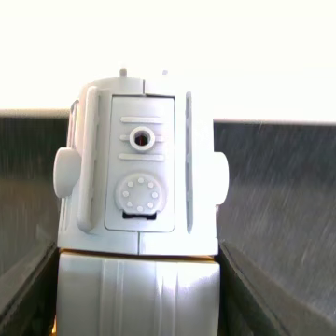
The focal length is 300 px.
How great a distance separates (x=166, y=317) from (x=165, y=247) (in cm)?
1.7

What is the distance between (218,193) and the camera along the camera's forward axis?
85 mm

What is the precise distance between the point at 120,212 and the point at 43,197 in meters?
0.185

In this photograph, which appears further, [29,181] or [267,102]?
[29,181]

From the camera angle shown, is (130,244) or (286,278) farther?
(286,278)

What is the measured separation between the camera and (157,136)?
84 mm

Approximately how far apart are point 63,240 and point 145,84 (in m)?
0.049

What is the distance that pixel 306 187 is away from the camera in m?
0.271

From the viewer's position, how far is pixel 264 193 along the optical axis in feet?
0.867

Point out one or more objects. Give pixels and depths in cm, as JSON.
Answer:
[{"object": "white robot toy", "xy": [138, 168], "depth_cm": 8.1}]

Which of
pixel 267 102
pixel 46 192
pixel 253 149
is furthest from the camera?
pixel 253 149

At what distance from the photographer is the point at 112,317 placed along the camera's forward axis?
0.073 meters

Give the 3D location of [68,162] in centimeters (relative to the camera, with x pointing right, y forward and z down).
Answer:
(-2.7, 8.0, -0.1)

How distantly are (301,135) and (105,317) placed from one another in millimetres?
261

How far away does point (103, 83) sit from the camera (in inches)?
3.35

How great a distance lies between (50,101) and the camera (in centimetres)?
16.9

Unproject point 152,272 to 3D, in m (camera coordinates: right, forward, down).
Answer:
(-0.004, 0.077, 0.026)

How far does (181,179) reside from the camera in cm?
8.2
